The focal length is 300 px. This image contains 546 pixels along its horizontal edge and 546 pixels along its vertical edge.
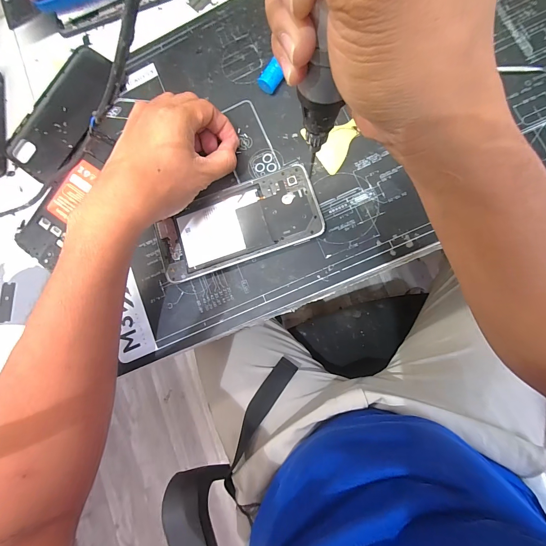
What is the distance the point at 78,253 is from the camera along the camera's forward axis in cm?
21.5

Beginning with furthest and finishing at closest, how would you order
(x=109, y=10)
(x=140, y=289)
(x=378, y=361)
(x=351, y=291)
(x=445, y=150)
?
(x=351, y=291)
(x=378, y=361)
(x=109, y=10)
(x=140, y=289)
(x=445, y=150)

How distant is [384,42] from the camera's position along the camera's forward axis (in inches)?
3.80

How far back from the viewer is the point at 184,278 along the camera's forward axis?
29.4 cm

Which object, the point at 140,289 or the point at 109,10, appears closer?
the point at 140,289

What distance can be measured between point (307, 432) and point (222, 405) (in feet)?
0.481

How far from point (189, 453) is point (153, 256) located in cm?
103.1

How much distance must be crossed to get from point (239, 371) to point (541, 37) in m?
0.521

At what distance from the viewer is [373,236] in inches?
10.96

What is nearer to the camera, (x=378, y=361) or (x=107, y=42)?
(x=107, y=42)

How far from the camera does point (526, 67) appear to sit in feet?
0.900

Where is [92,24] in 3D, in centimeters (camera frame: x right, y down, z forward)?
(-22.0, -30.2, 36.0)

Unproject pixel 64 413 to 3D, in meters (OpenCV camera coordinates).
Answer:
(-0.147, 0.099, 0.209)

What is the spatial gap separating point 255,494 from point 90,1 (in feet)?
2.037

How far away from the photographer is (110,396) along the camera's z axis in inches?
10.01

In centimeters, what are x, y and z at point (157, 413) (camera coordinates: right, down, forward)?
(-45.0, 54.8, 114.7)

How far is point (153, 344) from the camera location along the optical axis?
0.972ft

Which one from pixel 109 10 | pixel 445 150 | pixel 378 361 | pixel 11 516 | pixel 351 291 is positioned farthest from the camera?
pixel 351 291

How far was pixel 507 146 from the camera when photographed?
12.9 centimetres

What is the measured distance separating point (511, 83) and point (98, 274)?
39.8 centimetres

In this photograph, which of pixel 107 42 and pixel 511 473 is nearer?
pixel 511 473

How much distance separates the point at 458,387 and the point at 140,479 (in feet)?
3.945

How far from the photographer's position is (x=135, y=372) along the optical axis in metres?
1.107
